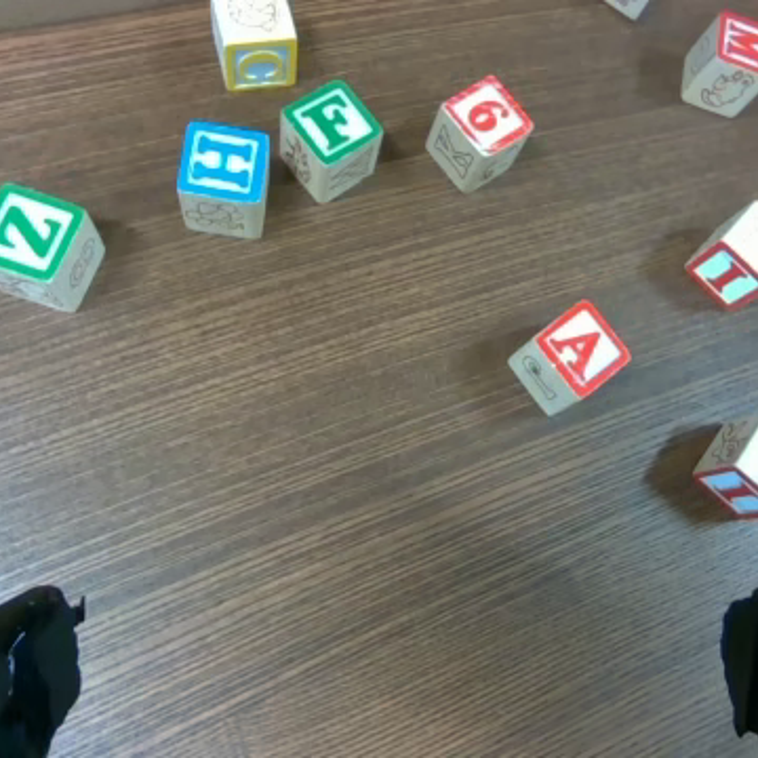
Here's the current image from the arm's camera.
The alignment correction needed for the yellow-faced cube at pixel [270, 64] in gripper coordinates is 5.9 cm to the left and 6.6 cm up.
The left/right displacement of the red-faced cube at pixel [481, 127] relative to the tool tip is 2.6 cm to the right.
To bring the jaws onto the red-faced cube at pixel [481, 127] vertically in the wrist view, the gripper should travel 4.3 cm up.
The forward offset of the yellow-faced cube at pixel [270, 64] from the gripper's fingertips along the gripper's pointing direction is 23.5 cm.
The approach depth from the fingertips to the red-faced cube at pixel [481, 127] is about 21.8 cm.
